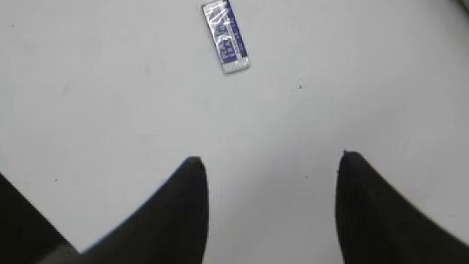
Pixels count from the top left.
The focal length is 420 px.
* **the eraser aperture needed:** 2 cm.
